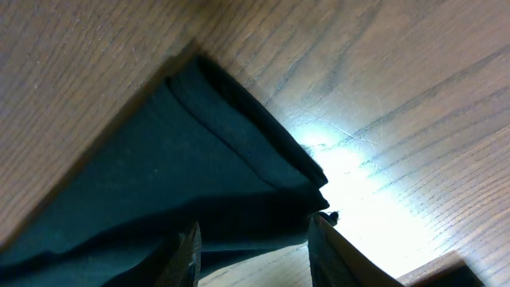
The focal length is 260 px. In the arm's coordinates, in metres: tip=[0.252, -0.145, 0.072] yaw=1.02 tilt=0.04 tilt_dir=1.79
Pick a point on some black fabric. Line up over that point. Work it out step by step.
Black fabric: at (202, 163)
Going straight down, the gripper lands at: (250, 150)
Gap right in the picture ≈ -0.031 m
Gap up in the picture ≈ -0.010 m
Picture right, in the arm's axes = (cos(yaw), sin(yaw)) = (cos(1.02), sin(1.02)) = (0.523, 0.852)
Picture up, in the arm's axes = (-sin(yaw), cos(yaw)) = (-0.852, 0.523)
Move = gap right × picture right + gap up × picture up = -0.031 × (0.523, 0.852) + (-0.010) × (-0.852, 0.523) = (-0.008, -0.032) m
New position = tip + move = (0.252, -0.145) + (-0.008, -0.032) = (0.244, -0.177) m
Length of the move = √((-0.008)² + (-0.032)²) = 0.033 m
Already lined up (within 0.02 m)? 0.033 ≥ 0.02, so no
